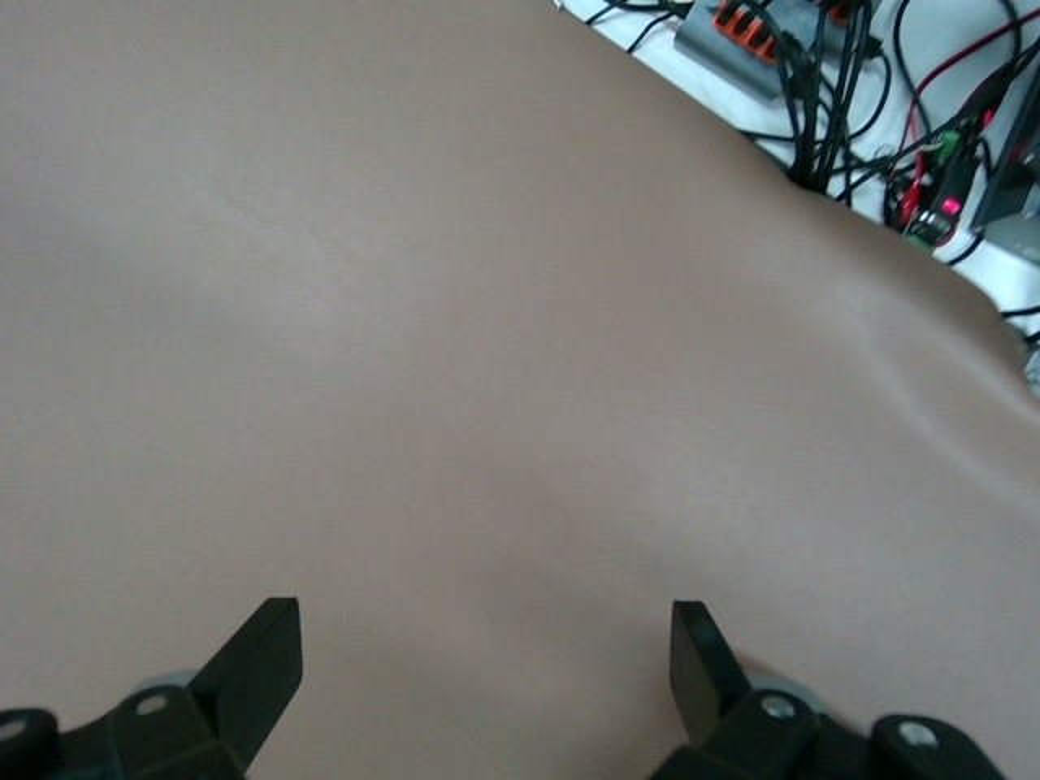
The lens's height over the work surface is 19.0 inches.
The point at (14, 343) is 0.0 inches above the work surface.
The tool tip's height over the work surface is 12.6 inches.
